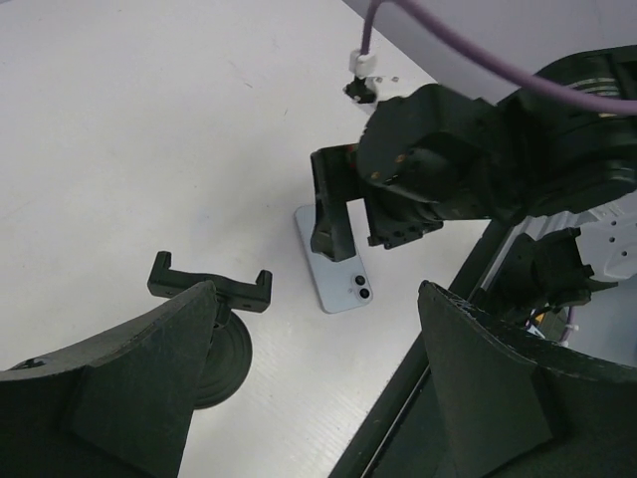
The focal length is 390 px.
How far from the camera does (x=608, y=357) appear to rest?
0.59 m

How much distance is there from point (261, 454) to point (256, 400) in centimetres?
5.3

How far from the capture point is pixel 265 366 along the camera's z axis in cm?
43.9

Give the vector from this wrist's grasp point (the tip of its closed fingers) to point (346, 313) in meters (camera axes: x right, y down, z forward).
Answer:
(0.034, 0.068, 0.343)

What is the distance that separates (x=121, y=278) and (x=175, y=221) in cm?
8.9

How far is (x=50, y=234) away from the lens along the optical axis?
1.385 feet

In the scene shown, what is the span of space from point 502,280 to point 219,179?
42.0 centimetres

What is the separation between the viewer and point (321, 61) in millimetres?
639

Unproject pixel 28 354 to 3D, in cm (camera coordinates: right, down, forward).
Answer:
(-28.6, 10.6, 37.7)

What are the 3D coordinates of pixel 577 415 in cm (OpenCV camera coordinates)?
(3.8, 2.5, 5.7)

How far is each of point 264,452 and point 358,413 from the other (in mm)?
115

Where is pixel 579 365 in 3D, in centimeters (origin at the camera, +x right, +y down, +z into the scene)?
(4.7, 2.2, 7.1)

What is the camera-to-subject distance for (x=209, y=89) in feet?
1.82

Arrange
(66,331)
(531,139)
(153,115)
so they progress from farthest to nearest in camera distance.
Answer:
(153,115) > (66,331) > (531,139)

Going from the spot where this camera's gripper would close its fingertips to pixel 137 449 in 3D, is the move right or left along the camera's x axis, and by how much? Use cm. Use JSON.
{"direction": "left", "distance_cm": 3.9}

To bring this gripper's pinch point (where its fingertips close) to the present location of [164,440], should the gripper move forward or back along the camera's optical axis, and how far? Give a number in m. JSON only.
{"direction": "back", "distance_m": 0.048}

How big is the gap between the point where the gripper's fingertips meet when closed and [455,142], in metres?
0.13

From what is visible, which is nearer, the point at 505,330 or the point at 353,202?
the point at 505,330

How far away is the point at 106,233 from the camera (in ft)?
1.44

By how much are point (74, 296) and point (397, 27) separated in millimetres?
684

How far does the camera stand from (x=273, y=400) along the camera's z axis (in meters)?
0.43

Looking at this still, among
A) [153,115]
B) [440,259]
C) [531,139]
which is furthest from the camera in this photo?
[440,259]

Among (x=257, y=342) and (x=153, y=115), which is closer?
(x=257, y=342)

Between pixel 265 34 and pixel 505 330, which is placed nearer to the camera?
pixel 505 330

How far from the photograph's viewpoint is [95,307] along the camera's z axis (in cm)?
41.0

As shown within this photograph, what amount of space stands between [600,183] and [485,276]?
0.39m

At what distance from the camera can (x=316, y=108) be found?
59.9 centimetres
